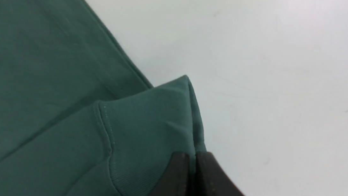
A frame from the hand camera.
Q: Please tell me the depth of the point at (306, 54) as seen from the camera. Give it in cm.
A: 17.5
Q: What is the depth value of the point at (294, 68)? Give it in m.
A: 0.177
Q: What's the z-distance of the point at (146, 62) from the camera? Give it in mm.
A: 185
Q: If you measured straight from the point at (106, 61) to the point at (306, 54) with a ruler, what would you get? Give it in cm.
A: 12.4
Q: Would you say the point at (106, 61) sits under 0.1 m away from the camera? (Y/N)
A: N.
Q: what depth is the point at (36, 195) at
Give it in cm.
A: 19.1
